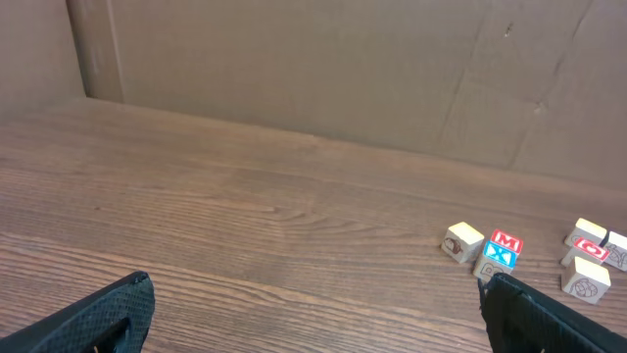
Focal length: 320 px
- fingertips to the pale block at (x=586, y=283): 0.37 meters.
- the red-edged block at (x=504, y=239) distance along gripper axis: 0.22 meters.
- the red-edged block at (x=504, y=239) left/right from fingers: Right by 0.21 meters.
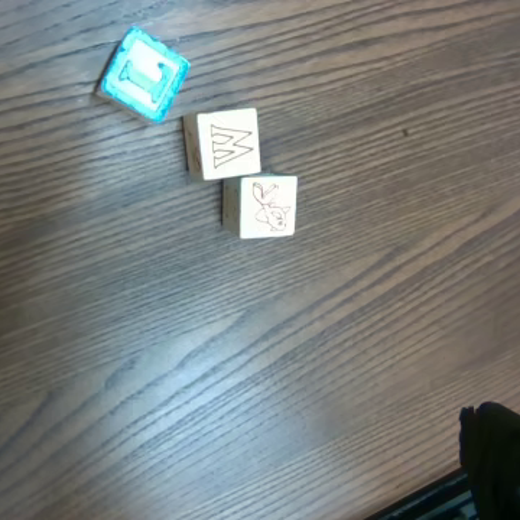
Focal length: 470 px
- fingertips to the blue-faced block at (x=148, y=70): 0.16 meters.
- the animal drawing at (x=273, y=214) distance along gripper axis: 0.15 meters.
- the animal drawing at (x=273, y=214) left/right from fingers: Right by 0.03 meters.
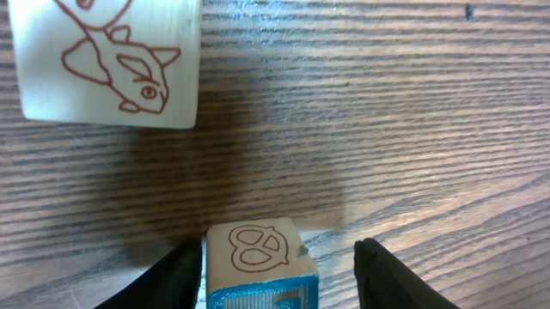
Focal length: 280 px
- fingertips to the animal drawing at (x=113, y=61): 0.07 meters.
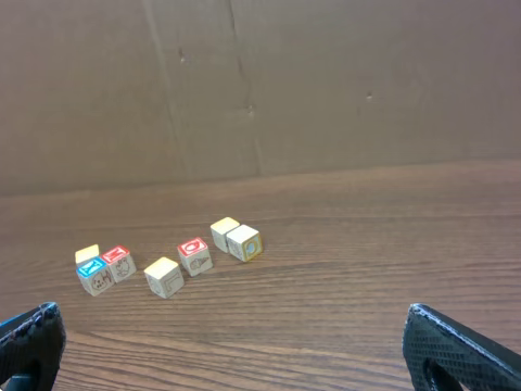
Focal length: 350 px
- fingertips to the red-edged block at (x=117, y=256): 0.38 meters.
